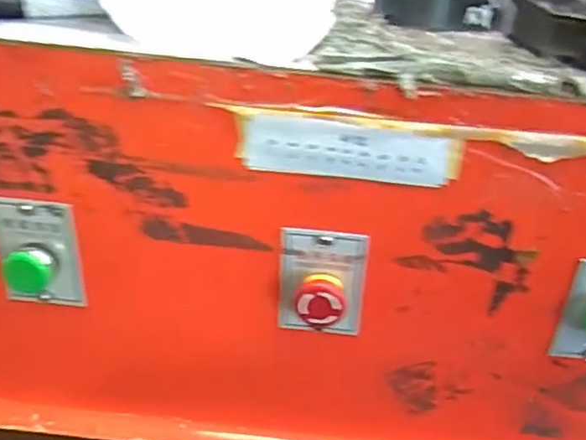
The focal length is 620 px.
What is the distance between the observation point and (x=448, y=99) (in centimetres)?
37.1

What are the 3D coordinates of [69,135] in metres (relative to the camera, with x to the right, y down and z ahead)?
(-0.148, -0.056, 0.426)

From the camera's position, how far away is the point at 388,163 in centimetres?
40.4

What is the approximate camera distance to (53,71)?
0.405 m

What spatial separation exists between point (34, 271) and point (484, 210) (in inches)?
12.74

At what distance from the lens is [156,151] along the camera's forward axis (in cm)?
42.1

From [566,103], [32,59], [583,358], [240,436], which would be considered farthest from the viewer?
[240,436]

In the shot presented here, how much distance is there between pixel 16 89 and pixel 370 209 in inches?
9.61

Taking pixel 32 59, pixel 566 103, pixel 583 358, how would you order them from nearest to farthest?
pixel 566 103, pixel 32 59, pixel 583 358

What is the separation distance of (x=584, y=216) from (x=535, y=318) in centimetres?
8.8

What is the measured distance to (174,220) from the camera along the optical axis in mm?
445

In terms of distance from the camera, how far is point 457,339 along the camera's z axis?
470 mm

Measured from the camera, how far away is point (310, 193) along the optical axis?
43.0 centimetres

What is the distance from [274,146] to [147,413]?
11.29 inches

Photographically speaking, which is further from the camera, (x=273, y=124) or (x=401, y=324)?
(x=401, y=324)

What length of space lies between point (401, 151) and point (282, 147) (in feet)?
0.253

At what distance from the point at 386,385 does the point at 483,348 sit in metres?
0.087

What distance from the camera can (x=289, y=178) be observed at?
1.398 ft

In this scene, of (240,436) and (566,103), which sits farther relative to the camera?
(240,436)

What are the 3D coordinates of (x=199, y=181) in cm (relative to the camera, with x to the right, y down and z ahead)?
(-6.4, -2.6, 42.9)

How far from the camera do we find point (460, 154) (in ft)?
1.292

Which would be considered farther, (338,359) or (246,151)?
(338,359)

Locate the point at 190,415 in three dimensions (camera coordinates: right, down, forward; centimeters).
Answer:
(-9.0, 17.3, 54.7)
